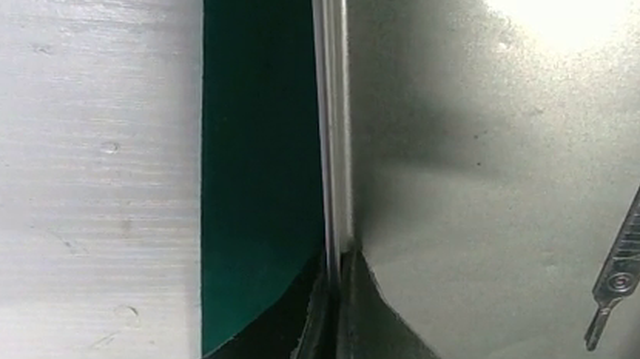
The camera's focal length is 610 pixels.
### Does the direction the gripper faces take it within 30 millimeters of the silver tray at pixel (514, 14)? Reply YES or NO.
NO

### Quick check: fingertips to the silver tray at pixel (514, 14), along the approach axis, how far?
Around 10 millimeters

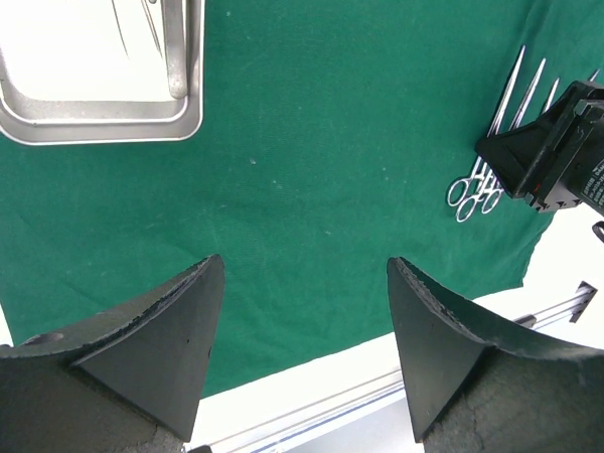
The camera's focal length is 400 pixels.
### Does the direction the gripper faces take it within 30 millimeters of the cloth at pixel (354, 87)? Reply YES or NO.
NO

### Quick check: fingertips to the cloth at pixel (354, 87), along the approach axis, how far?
Around 167 millimeters

